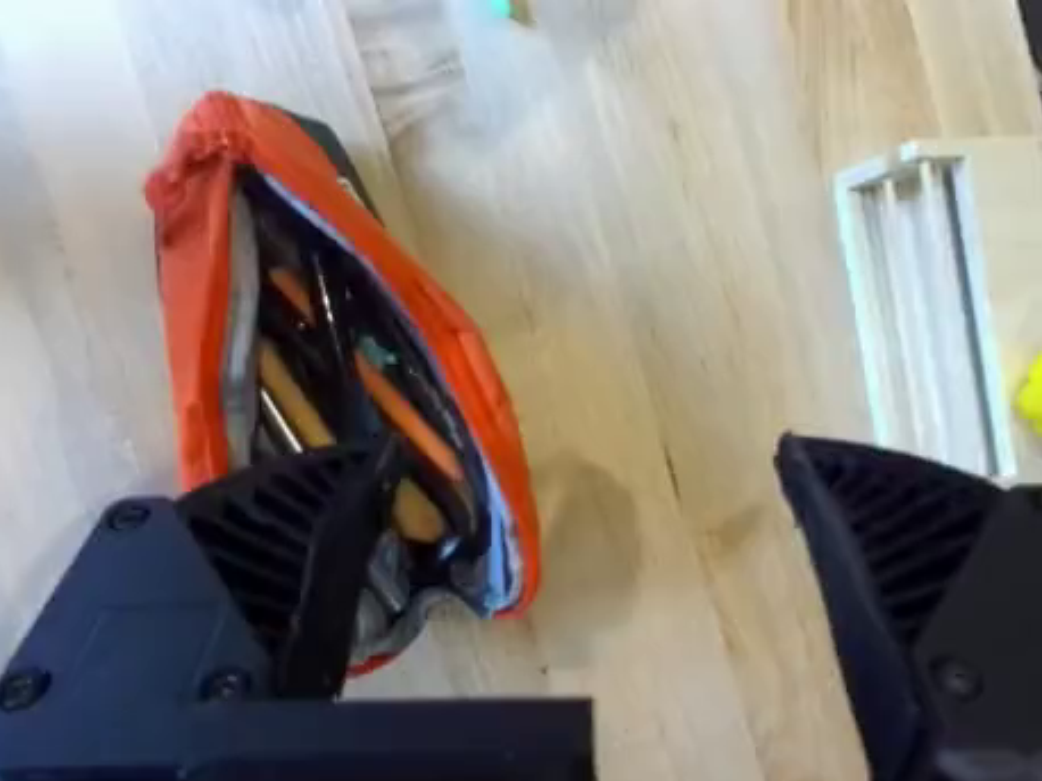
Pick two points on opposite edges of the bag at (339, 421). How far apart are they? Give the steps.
Physical size ≈ 20.5 cm
Opposite edges: (157, 171), (480, 614)
Size in the image = √((480 - 157)² + (614 - 171)²) = 548 px
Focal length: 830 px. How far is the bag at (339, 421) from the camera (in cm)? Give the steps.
Distance = focal length · physical size / size in the image = 830 · 20.5 / 548 = 31.0 cm
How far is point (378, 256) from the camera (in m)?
0.29
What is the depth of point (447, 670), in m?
0.38
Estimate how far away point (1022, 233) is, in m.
0.45
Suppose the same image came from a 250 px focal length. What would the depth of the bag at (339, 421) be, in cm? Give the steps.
Distance = focal length · physical size / size in the image = 250 · 20.5 / 548 = 9.4 cm
